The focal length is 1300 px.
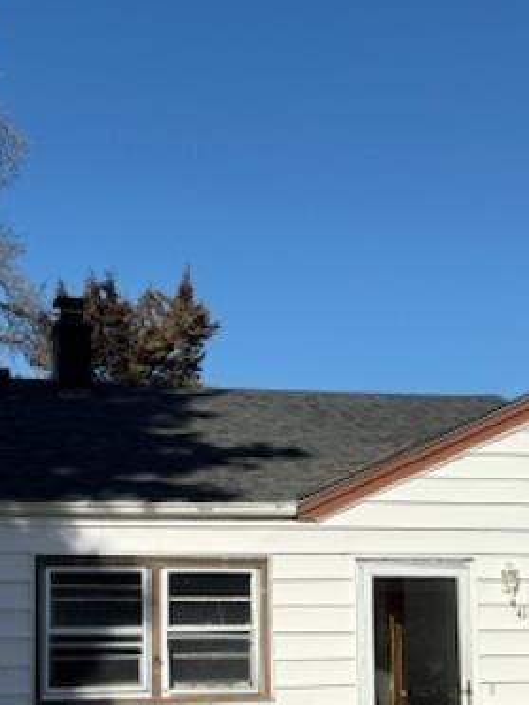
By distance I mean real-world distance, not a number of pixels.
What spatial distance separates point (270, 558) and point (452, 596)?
151 cm

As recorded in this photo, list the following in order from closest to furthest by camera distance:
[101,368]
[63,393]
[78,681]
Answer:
[78,681] < [63,393] < [101,368]

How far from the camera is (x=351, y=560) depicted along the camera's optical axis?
31.8 feet

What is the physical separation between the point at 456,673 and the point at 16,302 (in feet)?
40.6

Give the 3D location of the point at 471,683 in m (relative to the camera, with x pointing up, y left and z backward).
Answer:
(-2.51, -1.57, -9.70)

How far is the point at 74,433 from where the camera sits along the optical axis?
1131cm

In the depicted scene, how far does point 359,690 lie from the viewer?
31.0 ft

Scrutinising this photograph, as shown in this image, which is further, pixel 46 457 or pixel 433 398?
pixel 433 398

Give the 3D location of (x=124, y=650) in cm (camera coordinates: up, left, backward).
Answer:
(-213, 100, -910)

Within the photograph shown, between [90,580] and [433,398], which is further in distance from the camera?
[433,398]

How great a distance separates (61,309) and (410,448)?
5.25 metres

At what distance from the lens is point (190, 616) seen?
30.6ft

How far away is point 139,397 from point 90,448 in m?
2.27

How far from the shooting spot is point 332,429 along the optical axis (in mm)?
12255

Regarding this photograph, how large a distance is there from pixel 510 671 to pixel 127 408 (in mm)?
4592

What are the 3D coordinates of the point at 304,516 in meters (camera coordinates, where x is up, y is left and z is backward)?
(-1.22, -0.30, -9.59)

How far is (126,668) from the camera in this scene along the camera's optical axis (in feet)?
29.8

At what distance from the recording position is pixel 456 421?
12761mm

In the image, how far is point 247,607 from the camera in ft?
31.0

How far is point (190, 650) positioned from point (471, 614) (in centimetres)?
220

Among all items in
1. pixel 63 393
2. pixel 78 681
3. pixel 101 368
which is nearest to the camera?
pixel 78 681

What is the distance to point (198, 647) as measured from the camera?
9286 millimetres
